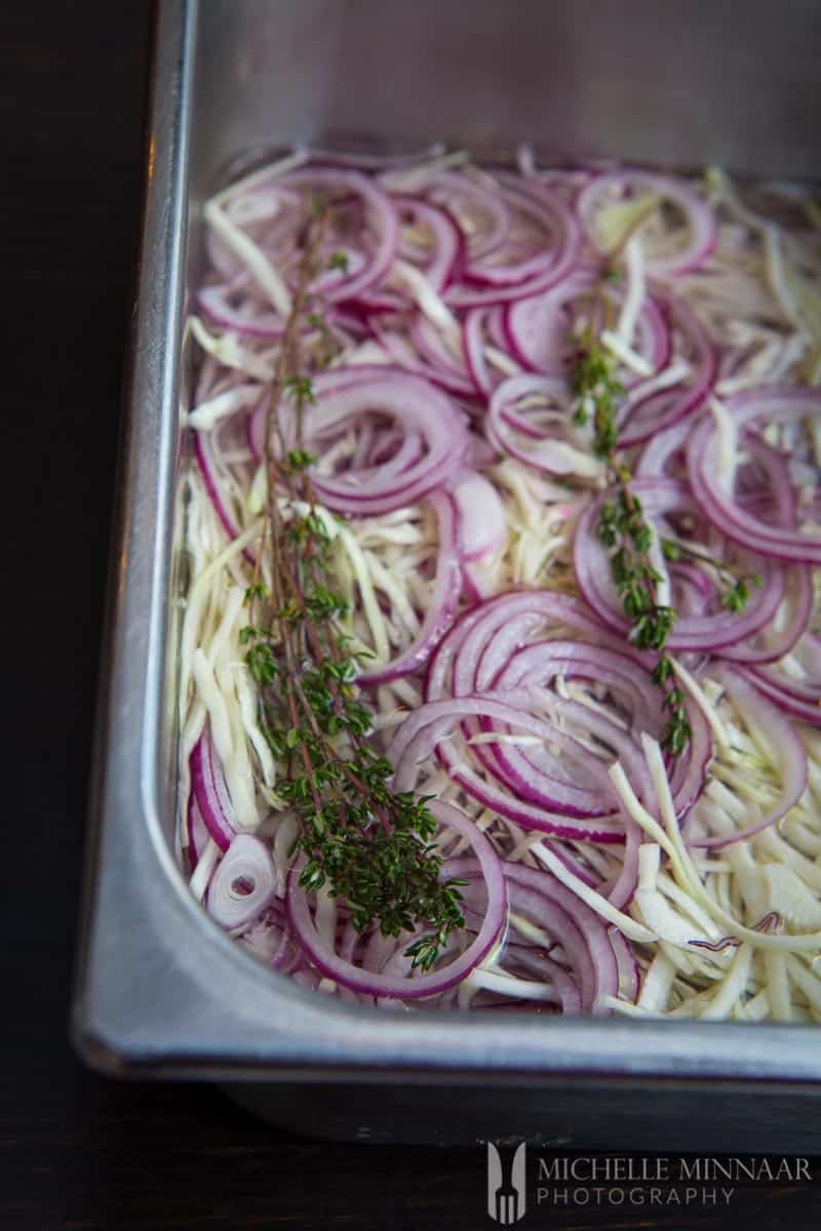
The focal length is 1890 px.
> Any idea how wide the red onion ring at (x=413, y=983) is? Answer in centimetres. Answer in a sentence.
The real width of the red onion ring at (x=413, y=983) is roughly 4.7 cm.
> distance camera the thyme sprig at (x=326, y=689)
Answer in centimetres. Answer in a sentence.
The thyme sprig at (x=326, y=689) has a depth from the camera of 46.1 cm.
